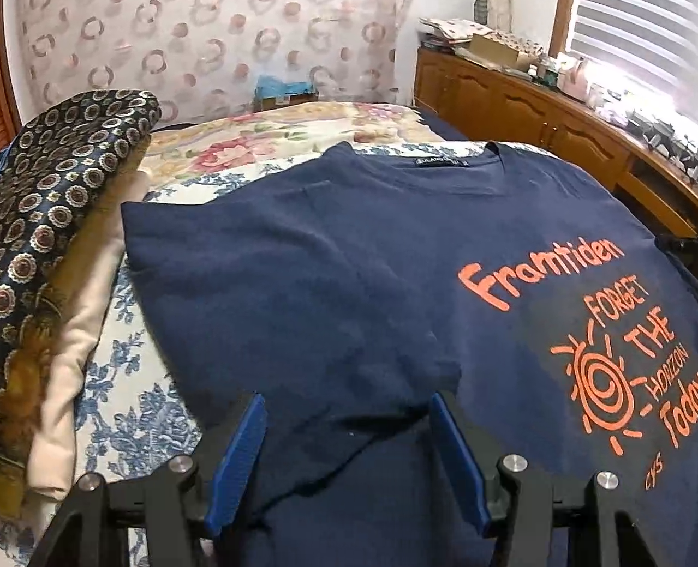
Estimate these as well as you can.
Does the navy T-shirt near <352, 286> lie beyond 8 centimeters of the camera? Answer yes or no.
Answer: yes
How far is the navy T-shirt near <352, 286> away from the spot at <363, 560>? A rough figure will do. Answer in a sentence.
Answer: The real-world distance between the navy T-shirt near <352, 286> and the spot at <363, 560> is approximately 13 centimeters.
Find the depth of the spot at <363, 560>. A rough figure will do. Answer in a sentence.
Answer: The spot at <363, 560> sits 8 centimeters from the camera.
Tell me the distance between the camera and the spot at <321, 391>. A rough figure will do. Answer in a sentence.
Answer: From where the picture was taken, the spot at <321, 391> is about 13 centimeters away.
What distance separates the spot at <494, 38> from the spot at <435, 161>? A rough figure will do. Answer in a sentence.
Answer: The spot at <435, 161> lies at a distance from the spot at <494, 38> of about 170 centimeters.
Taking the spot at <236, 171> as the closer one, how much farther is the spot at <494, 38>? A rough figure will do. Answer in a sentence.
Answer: In this image, the spot at <494, 38> is behind the spot at <236, 171> by roughly 101 centimeters.
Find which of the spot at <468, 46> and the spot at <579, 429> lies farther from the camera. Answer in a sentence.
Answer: Comparing how far the spot at <468, 46> and the spot at <579, 429> are from the camera, the farther is the spot at <468, 46>.
